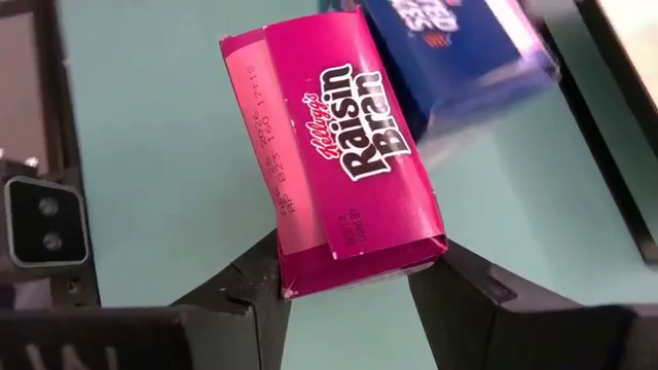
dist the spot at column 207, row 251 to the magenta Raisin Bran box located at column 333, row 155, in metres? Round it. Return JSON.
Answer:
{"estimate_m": 0.14}
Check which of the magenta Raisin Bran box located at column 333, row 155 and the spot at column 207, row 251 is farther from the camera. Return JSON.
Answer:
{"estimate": "spot at column 207, row 251"}
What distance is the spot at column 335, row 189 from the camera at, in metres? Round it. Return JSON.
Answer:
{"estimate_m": 0.07}
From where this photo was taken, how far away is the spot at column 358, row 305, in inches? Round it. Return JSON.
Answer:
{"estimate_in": 7}
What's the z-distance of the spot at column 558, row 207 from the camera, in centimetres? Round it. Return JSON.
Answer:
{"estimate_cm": 20}
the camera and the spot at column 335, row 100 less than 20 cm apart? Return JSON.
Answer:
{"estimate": true}
